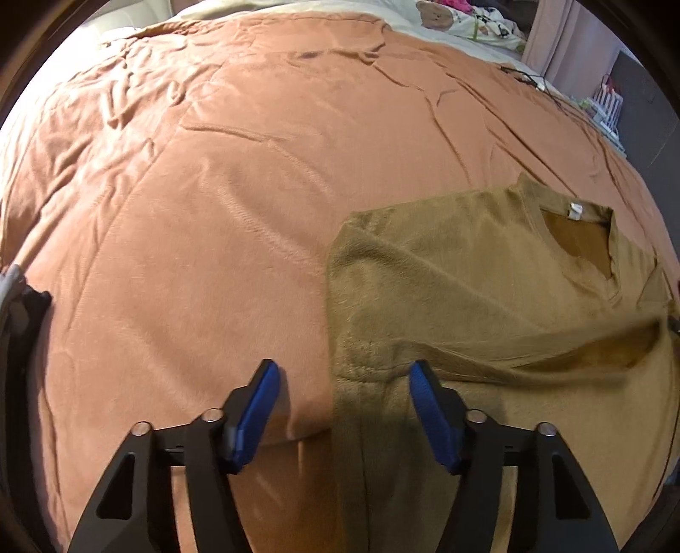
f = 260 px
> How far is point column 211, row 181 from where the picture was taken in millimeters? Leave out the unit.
169
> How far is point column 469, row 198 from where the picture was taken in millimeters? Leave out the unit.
162
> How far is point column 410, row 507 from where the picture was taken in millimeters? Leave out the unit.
87
